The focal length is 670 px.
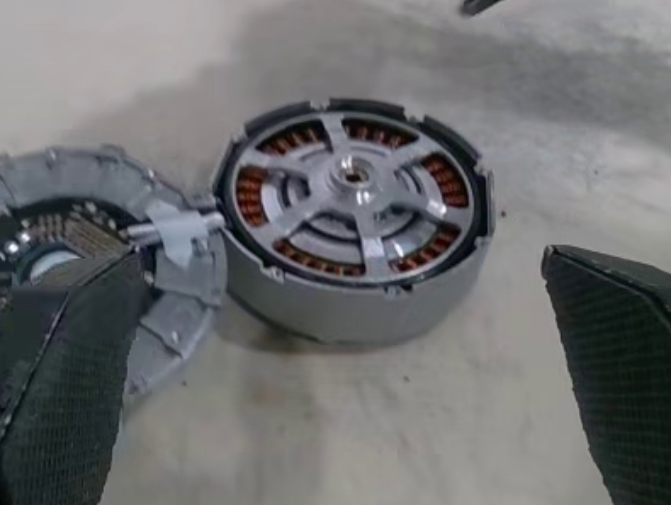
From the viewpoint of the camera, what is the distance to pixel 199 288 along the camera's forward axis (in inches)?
6.99

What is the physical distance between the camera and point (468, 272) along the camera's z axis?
0.634ft

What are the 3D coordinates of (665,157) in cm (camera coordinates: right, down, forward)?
(12.9, -3.8, 27.1)

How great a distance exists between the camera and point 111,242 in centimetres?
17.9

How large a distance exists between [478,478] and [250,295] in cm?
7.7

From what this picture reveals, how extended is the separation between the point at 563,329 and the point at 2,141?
0.21m

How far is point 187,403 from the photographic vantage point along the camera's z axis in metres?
0.18

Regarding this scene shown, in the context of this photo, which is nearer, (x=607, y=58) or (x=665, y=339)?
(x=665, y=339)

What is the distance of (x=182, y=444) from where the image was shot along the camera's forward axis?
174mm

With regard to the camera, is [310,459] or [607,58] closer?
[310,459]

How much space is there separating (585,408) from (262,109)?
196 mm

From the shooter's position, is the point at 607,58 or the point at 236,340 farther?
the point at 607,58

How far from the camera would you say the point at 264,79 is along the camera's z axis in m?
0.28

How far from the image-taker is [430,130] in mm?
227

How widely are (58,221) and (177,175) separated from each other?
0.200 ft

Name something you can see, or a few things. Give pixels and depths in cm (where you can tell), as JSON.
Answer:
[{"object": "motor housing", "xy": [350, 218], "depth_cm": 20.0}, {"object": "lid", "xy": [45, 259]}]

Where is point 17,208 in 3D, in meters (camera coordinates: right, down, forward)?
(-0.089, -0.012, 0.181)

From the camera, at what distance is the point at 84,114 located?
0.25 m
